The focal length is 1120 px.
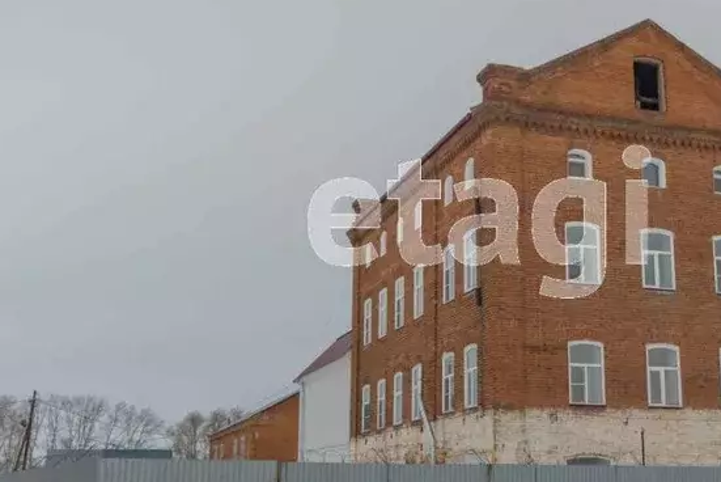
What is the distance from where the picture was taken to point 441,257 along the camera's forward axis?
3272cm

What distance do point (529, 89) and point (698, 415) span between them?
9.68 m

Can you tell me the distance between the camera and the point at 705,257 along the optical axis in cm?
2994

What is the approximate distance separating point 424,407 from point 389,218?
8681mm

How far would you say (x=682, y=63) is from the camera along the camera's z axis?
3094 centimetres

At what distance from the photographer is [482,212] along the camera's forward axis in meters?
29.1

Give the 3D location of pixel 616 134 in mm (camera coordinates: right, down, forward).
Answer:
(6985, -2906, 29901)

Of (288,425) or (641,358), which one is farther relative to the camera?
(288,425)

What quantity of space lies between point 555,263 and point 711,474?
8597 mm

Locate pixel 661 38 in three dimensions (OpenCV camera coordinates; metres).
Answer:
(8.53, -5.74, 30.89)

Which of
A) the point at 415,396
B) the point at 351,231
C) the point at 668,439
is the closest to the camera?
the point at 668,439

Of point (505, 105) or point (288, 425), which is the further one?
point (288, 425)

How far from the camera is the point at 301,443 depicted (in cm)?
5305

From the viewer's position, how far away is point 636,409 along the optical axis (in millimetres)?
28414

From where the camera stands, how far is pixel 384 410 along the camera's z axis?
38233mm

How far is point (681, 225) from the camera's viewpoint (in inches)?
1180

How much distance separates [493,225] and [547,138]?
283 cm

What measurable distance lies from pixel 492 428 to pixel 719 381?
660 cm

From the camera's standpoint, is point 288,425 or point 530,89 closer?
point 530,89

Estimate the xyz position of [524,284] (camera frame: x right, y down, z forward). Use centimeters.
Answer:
(419, 113, 2846)

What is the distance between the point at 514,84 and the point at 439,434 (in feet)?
32.6

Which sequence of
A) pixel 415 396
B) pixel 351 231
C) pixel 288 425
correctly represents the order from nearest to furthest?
1. pixel 415 396
2. pixel 351 231
3. pixel 288 425

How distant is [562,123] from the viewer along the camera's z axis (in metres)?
29.4
